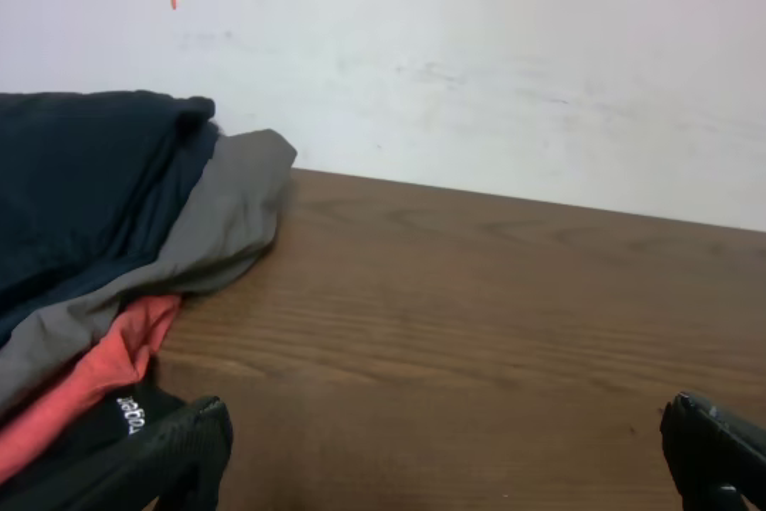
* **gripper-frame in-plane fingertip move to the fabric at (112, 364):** Left 17.8 cm, down 8.5 cm
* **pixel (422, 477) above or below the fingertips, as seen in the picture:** Below
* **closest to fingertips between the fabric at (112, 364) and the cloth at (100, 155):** The fabric
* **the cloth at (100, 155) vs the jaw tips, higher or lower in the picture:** Higher
